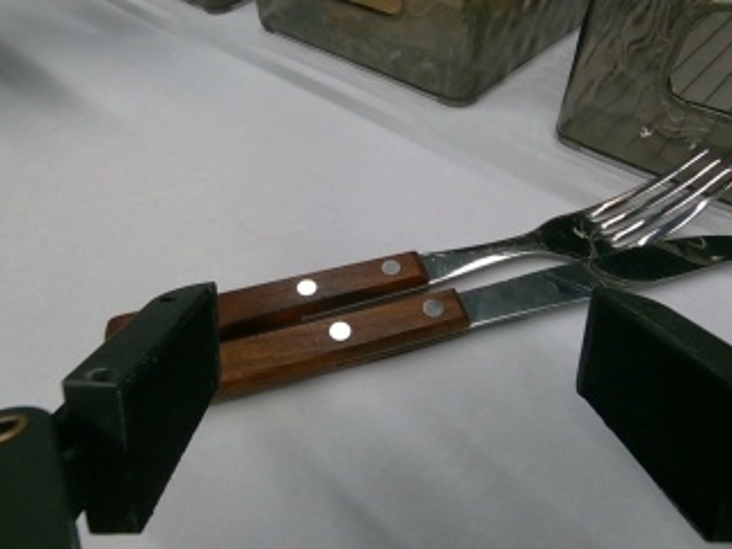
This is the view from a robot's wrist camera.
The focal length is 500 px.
From the viewpoint of this photo, the spot at (x=268, y=275) is 16.7 cm away.
In camera coordinates, the knife near (x=346, y=332) has a depth of 14.0 cm.
The distance from the camera to the fork near (x=323, y=284) is 15.3 cm.
In the depth comparison of the spot at (x=374, y=339) and the spot at (x=472, y=520), the closer one is the spot at (x=472, y=520).
The range from the camera to the spot at (x=53, y=264) is 17.6 cm.
